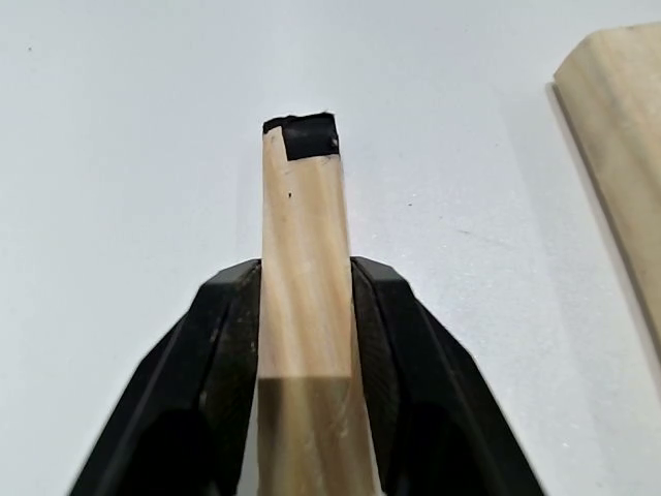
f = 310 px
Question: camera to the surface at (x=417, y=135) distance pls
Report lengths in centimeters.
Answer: about 12.7 centimeters

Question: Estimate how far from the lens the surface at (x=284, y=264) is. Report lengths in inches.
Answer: about 3.6 inches

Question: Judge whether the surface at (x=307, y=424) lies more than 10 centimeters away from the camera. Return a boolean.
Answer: false

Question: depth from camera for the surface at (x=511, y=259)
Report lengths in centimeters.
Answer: about 11.0 centimeters

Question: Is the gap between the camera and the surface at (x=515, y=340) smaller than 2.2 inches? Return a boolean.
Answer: false

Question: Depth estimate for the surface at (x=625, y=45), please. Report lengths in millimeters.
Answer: about 110 millimeters

